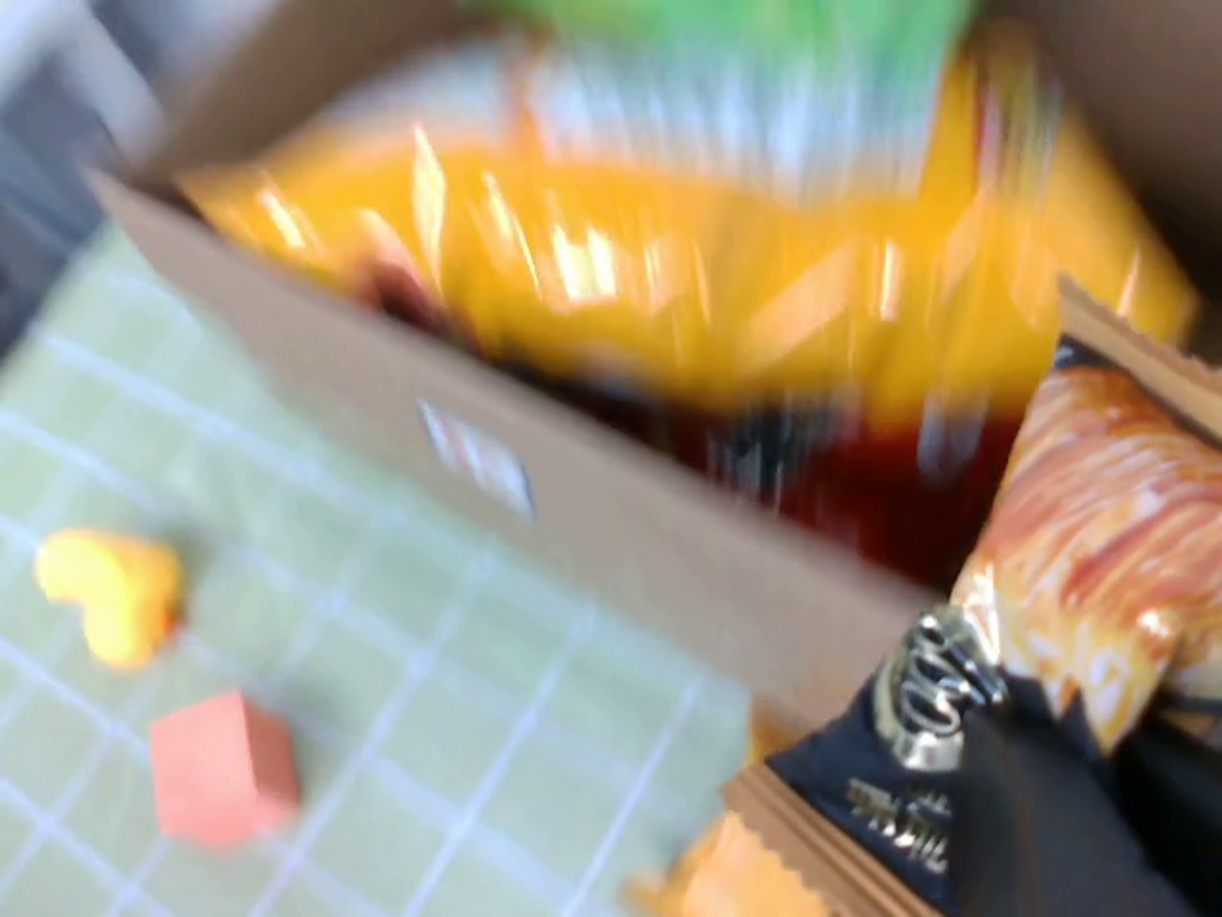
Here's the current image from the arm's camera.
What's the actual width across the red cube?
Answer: I'd say 1.7 in.
